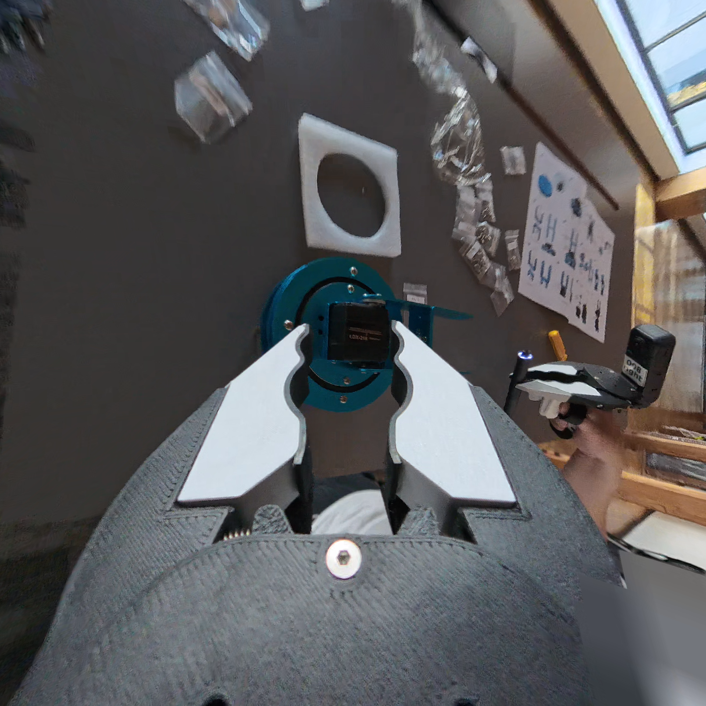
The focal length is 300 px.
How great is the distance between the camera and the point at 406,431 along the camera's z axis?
0.078 m

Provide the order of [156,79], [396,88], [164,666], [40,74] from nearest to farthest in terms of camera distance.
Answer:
[164,666], [40,74], [156,79], [396,88]

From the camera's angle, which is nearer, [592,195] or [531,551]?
[531,551]

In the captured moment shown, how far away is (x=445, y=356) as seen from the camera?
0.413m

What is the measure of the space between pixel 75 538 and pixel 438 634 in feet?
0.968

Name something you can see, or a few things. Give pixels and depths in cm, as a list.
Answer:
- blue bracket (424, 311): 24.8 cm
- black servo block (357, 337): 20.5 cm
- printed sheet (565, 244): 59.0 cm
- dark table (134, 229): 21.7 cm
- blue round metal assembly (294, 305): 20.8 cm

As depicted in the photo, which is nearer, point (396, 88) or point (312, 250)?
point (312, 250)

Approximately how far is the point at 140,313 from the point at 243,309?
7.4 cm

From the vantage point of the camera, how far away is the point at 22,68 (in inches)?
7.25

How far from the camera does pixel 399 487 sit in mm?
73

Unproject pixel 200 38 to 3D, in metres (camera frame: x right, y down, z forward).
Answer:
(-0.122, -0.252, 0.237)

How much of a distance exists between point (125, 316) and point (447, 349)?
0.360m

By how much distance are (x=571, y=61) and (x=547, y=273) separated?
4266 millimetres

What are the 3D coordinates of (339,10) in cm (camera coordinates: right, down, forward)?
(-1.4, -35.4, 30.7)

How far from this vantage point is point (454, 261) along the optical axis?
42.0 cm

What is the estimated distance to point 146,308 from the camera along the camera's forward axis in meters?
0.222

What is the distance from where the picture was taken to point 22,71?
0.184m

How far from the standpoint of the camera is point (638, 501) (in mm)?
2146
